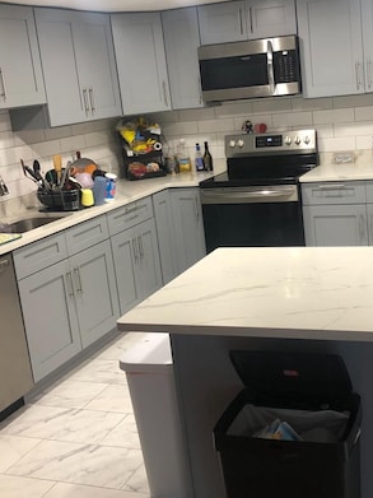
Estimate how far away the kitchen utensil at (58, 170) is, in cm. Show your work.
Opposite edges: (58, 154), (58, 183)
True span ≈ 19.4 cm
Apparent span = 183 − 154 = 29 px
Focal length ≈ 660 px
Distance = focal length × true span ÷ apparent span = 660 × 19.4 ÷ 29 = 441.5 cm
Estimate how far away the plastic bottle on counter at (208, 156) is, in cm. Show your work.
Opposite edges: (206, 141), (209, 171)
True span ≈ 24.7 cm
Apparent span = √((209 − 206)² + (171 − 141)²) = 30 px
Distance = focal length × true span ÷ apparent span = 660 × 24.7 ÷ 30 = 543.4 cm
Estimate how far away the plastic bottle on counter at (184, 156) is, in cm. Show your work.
Opposite edges: (181, 139), (185, 173)
True span ≈ 27.6 cm
Apparent span = √((185 − 181)² + (173 − 139)²) = 34 px
Distance = focal length × true span ÷ apparent span = 660 × 27.6 ÷ 34 = 535.8 cm
